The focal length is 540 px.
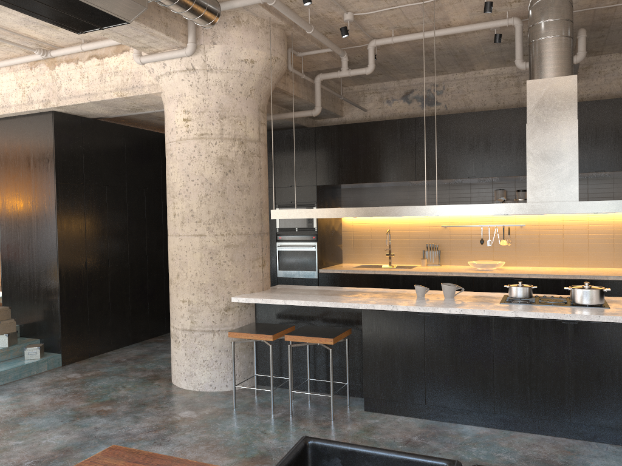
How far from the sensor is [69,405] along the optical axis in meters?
5.03

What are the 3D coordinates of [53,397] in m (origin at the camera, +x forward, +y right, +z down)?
(5.25, -2.52, 1.61)

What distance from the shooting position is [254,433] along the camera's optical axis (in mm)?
4280

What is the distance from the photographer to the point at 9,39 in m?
5.68

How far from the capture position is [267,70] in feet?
17.8

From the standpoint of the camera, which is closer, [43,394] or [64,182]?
[43,394]

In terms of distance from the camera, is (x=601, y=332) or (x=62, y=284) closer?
(x=601, y=332)

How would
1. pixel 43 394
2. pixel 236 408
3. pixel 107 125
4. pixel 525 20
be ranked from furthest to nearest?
pixel 107 125 > pixel 525 20 > pixel 43 394 > pixel 236 408

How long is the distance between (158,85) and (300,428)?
3.60 m

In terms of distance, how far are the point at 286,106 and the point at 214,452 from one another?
16.9ft

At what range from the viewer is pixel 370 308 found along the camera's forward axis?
465cm

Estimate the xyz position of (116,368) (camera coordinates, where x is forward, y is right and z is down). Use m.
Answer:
(6.28, -2.27, 1.58)

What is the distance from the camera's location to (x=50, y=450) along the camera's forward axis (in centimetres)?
404

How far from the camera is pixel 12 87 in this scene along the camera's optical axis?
636cm

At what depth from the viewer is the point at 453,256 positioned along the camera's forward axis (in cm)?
804

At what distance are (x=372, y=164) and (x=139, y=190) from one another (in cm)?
329

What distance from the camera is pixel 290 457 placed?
2220 mm

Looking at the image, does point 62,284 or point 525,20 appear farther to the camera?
point 62,284

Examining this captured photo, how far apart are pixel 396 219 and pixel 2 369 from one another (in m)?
5.58

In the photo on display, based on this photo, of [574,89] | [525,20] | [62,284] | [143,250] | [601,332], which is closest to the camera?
[601,332]

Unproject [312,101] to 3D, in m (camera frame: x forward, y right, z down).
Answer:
(7.56, 0.02, -1.85)

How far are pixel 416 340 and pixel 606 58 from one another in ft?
17.0

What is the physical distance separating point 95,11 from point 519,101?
19.8 ft
